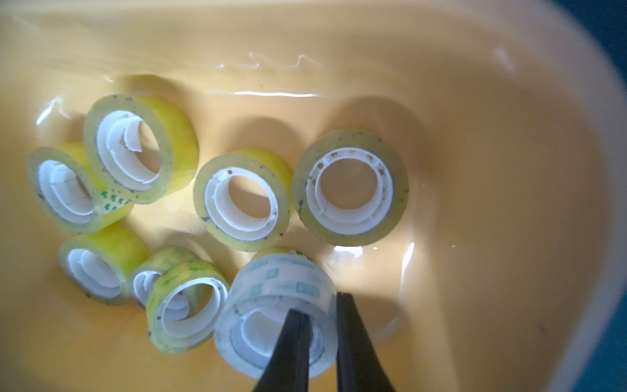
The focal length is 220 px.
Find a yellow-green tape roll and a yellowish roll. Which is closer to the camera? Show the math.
Yellow-green tape roll: at (247, 233), depth ≈ 10.4 cm
Yellowish roll: at (112, 263), depth ≈ 12.5 cm
Compare the depths: 10.4 < 12.5
Closer to the camera: yellow-green tape roll
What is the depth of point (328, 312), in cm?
7.9
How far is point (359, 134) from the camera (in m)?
0.081
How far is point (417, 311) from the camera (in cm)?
11.2
